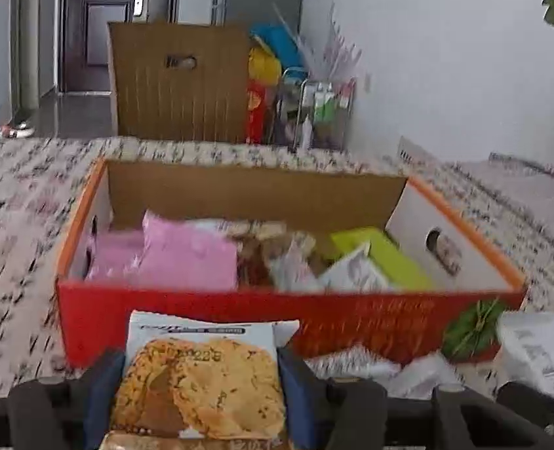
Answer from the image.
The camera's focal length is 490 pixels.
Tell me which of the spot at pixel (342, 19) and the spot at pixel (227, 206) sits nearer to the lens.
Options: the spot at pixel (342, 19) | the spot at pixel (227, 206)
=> the spot at pixel (227, 206)
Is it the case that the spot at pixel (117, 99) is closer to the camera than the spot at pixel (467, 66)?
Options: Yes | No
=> Yes
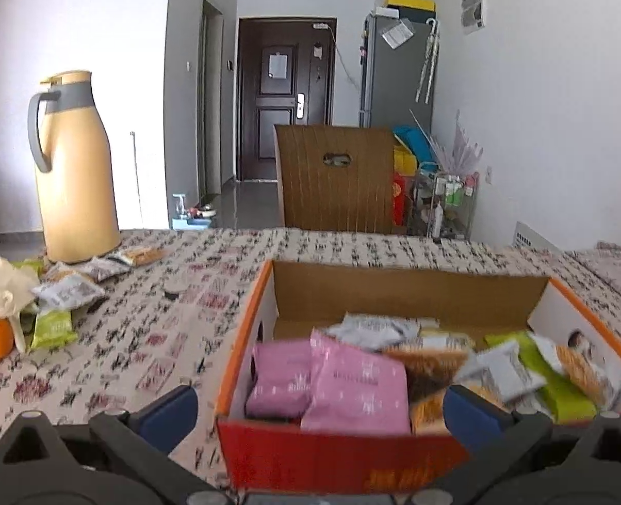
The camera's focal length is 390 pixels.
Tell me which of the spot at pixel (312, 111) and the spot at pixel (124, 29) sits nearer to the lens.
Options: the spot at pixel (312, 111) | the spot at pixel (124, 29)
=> the spot at pixel (124, 29)
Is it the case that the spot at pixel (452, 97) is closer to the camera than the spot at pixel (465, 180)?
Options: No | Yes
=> No
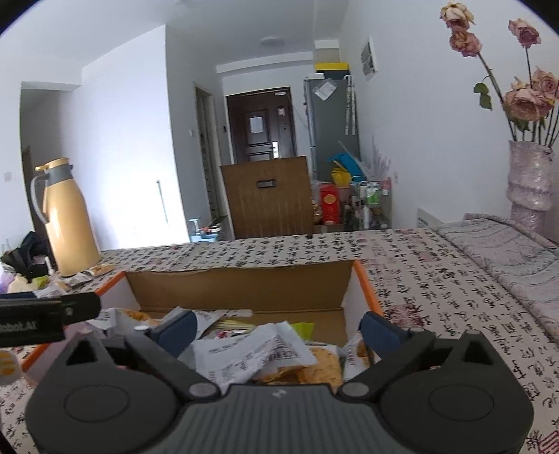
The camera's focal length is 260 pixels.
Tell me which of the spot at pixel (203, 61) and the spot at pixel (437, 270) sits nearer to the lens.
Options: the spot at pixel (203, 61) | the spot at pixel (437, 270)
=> the spot at pixel (437, 270)
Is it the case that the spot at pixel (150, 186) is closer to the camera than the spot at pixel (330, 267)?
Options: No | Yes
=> No
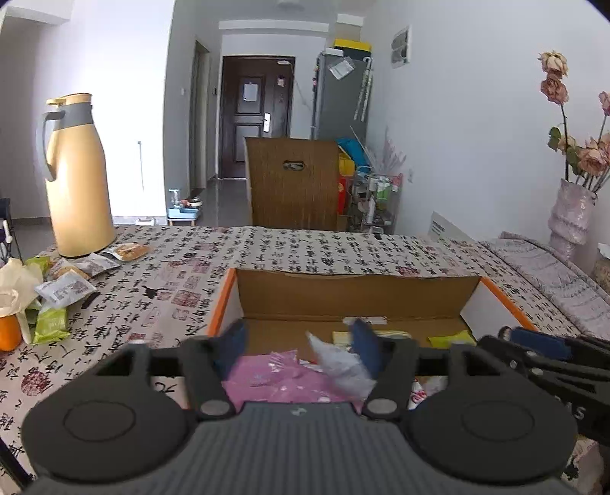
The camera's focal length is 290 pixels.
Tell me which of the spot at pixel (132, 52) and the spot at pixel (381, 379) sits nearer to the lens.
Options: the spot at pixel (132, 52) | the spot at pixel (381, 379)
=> the spot at pixel (381, 379)
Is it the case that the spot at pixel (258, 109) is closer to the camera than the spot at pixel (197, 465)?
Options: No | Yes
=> No
